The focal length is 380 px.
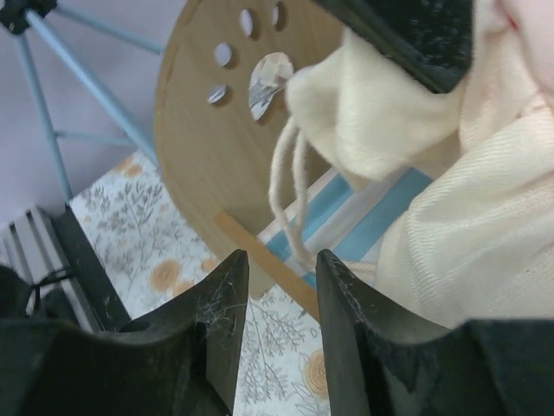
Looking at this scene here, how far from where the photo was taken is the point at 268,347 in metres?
0.331

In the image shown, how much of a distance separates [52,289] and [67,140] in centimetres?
23.2

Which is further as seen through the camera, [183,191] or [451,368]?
[183,191]

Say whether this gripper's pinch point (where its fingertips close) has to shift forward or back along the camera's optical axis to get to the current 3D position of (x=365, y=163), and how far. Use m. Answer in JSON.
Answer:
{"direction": "back", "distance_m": 0.019}

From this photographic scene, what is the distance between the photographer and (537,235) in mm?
115

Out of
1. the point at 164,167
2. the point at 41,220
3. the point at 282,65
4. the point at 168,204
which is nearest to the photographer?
the point at 164,167

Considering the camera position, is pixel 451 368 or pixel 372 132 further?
pixel 372 132

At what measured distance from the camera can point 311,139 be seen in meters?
0.147

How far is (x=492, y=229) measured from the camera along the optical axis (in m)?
0.122

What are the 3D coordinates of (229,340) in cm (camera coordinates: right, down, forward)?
(-1.2, 3.4, 9.6)

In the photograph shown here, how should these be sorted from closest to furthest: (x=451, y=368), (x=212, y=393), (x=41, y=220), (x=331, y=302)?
(x=451, y=368) → (x=212, y=393) → (x=331, y=302) → (x=41, y=220)

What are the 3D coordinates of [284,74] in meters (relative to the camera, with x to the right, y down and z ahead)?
(0.005, -0.095, 0.266)

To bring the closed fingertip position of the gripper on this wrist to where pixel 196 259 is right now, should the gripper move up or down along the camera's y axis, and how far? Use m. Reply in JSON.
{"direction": "down", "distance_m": 0.038}

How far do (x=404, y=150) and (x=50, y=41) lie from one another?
0.419 m

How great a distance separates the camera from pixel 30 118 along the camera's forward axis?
54.4cm

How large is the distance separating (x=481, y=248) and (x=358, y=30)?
3.19 inches

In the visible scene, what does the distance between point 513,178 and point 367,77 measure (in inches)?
2.20

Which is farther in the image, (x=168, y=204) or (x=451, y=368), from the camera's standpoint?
(x=168, y=204)

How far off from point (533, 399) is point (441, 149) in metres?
0.128

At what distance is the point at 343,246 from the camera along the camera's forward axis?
0.867 feet

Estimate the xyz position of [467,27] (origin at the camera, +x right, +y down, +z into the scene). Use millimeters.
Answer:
(58, -55, 112)

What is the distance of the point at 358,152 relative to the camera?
12.9cm

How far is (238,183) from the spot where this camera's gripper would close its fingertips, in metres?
0.140

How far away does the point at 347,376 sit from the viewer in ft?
0.239

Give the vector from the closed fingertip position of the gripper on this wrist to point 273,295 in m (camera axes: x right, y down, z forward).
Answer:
(-0.005, 0.065, 0.212)

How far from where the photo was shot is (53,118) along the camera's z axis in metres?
0.559

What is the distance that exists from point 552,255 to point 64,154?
0.619 meters
